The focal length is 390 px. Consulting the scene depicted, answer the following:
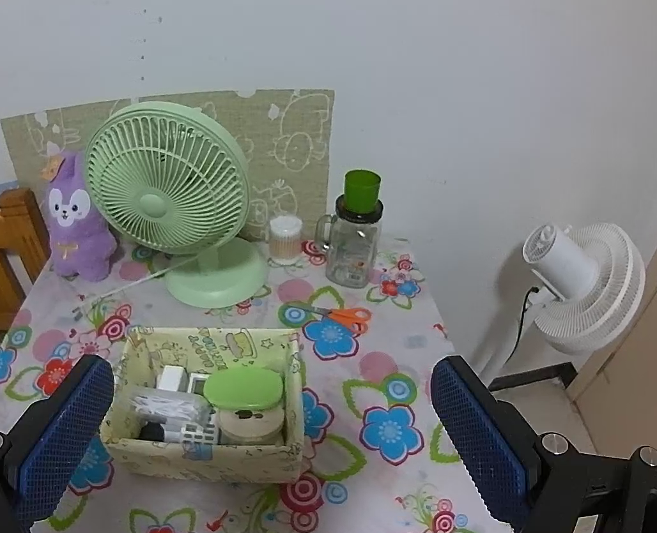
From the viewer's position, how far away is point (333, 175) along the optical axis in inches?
26.56

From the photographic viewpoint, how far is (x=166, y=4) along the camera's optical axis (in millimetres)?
442

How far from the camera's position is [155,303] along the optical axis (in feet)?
1.898

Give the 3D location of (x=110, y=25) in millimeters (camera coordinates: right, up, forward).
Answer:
(-315, 364, 439)

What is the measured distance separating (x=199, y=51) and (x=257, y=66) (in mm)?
92

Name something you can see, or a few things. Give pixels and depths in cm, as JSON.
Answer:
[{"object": "box", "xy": [203, 459], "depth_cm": 32.2}]

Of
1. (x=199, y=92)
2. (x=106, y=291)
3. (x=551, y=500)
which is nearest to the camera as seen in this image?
(x=551, y=500)

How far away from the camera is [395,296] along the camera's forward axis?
0.636 m

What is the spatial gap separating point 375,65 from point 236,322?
1.484 feet

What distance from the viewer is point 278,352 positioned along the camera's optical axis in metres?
0.455

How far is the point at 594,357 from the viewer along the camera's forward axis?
117.4 cm

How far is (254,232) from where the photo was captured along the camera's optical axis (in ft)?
2.371

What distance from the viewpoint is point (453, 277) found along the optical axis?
0.882 metres

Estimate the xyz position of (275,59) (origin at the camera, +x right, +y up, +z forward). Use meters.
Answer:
(-0.073, 0.312, 0.531)

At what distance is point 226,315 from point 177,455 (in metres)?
0.284

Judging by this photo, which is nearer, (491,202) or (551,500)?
(551,500)

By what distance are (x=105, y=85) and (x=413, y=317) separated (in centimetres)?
61.2

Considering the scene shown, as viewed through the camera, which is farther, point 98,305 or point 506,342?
point 506,342
